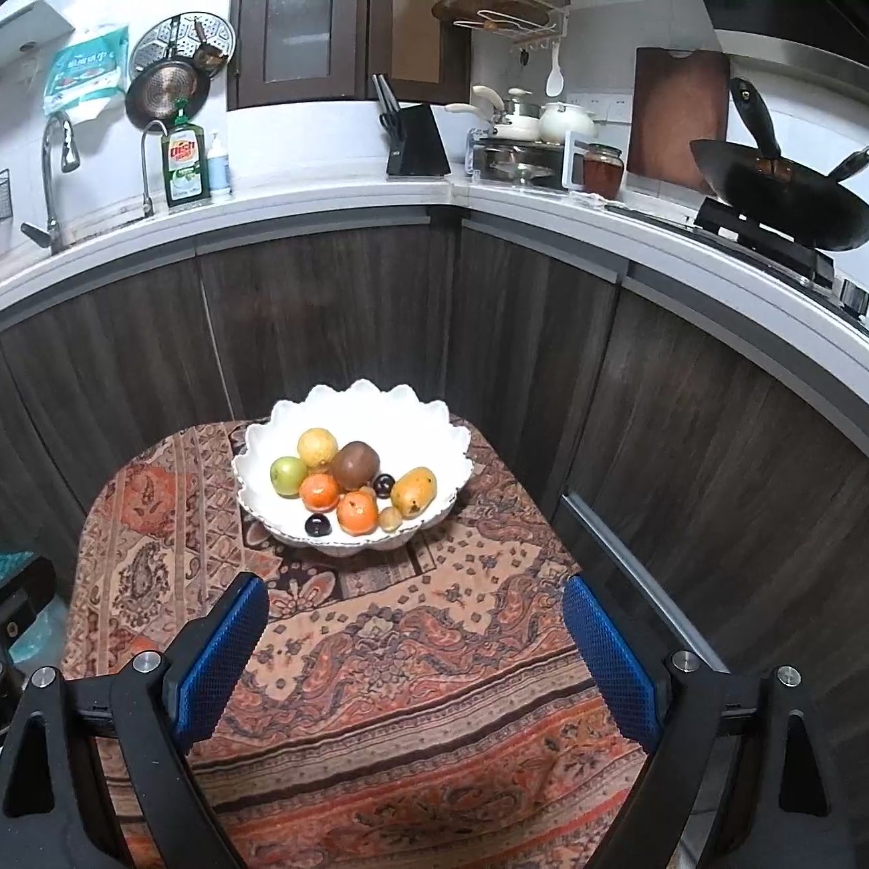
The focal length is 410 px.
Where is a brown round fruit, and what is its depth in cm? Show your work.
Location: (355, 462)
Endpoints: (336, 480), (374, 450)
Span in the image = √((374 - 336)² + (480 - 450)²) = 48 px
Real span ≈ 5.8 cm
Depth = focal length · real span / span in the image = 410 · 5.8 / 48 = 49.5 cm
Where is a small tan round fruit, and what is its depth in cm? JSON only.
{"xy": [388, 517], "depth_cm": 45.1}
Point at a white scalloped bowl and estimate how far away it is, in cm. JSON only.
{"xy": [410, 432], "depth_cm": 56.2}
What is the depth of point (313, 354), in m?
0.716
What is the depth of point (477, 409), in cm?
77.8
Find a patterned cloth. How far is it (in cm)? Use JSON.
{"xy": [418, 713], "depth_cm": 31.2}
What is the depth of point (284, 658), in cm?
34.7
